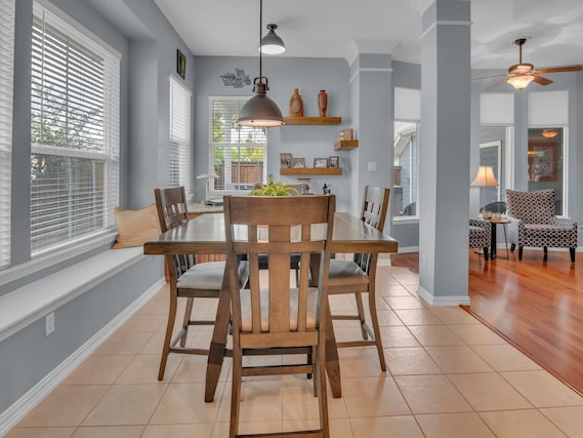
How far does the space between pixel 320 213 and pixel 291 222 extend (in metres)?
0.12

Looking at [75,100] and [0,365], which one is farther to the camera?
[75,100]

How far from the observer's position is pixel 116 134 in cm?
374

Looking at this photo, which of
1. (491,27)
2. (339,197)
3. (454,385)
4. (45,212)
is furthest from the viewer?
(339,197)

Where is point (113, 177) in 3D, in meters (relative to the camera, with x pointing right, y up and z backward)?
(-1.60, 0.37, -3.74)

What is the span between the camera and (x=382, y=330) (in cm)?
299

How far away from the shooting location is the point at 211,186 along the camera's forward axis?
5792 mm

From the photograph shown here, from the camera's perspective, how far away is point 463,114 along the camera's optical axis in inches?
140

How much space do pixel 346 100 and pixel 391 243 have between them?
4.22 meters

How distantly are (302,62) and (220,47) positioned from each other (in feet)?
3.70

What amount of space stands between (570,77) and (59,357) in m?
7.34

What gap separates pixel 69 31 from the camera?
9.59 feet

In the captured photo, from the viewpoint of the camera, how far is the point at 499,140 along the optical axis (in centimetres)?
648

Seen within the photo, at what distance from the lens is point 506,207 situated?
6147 mm

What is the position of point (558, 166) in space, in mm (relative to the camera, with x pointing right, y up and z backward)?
(4212, 822, -6288)

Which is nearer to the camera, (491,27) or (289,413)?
(289,413)

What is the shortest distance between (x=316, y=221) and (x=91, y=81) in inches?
105

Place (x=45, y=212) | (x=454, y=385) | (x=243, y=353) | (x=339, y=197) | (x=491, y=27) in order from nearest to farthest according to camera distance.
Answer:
(x=243, y=353) < (x=454, y=385) < (x=45, y=212) < (x=491, y=27) < (x=339, y=197)

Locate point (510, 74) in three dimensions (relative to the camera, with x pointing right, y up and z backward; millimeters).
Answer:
(2516, 1656, -4599)

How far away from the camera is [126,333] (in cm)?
298

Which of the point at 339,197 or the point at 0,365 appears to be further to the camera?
the point at 339,197

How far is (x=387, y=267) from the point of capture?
5.14 m

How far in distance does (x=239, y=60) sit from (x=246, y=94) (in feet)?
1.59
